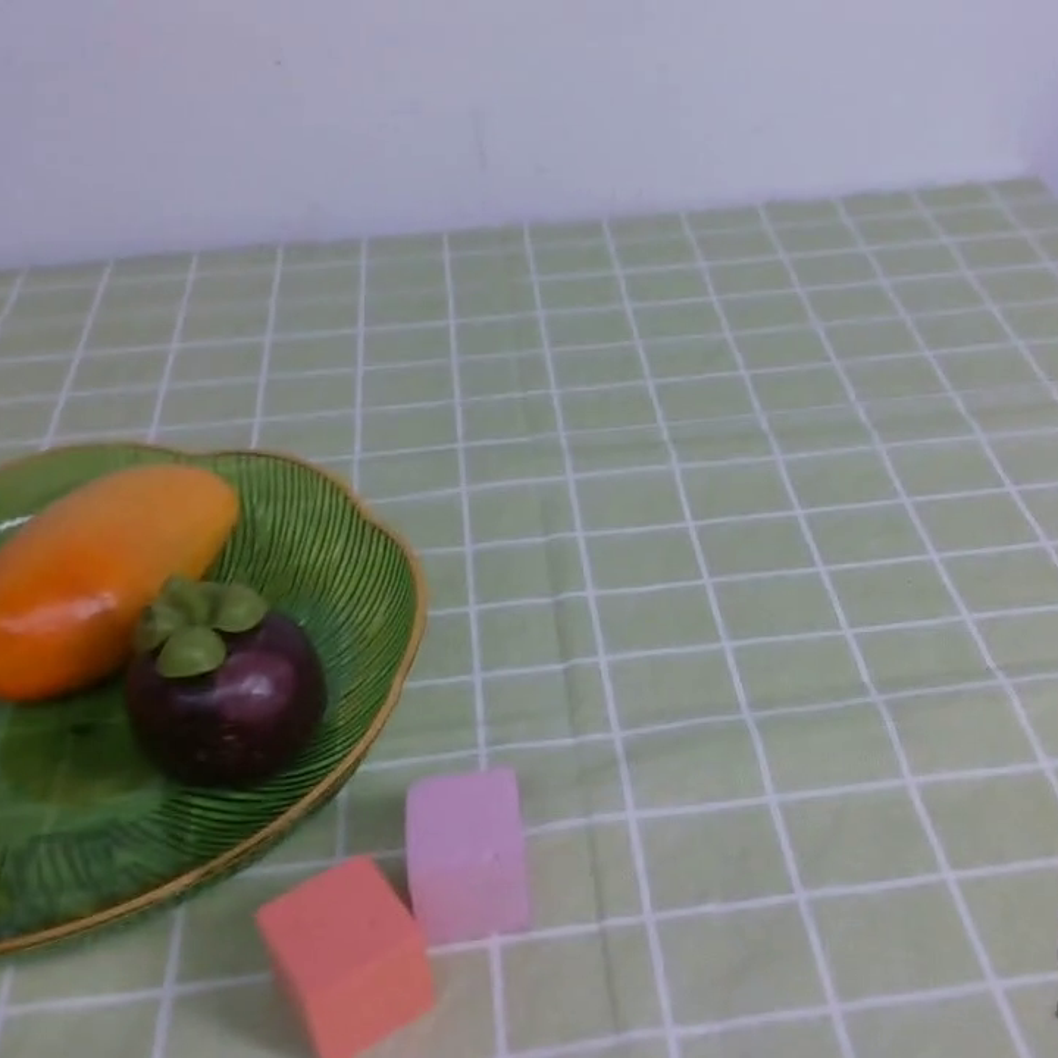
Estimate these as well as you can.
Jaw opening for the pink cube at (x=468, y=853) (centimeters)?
Probably around 3.5 cm.
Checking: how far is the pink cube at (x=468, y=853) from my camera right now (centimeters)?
About 39.7 cm.
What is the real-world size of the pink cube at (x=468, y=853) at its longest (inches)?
Around 2.0 in, longest side.
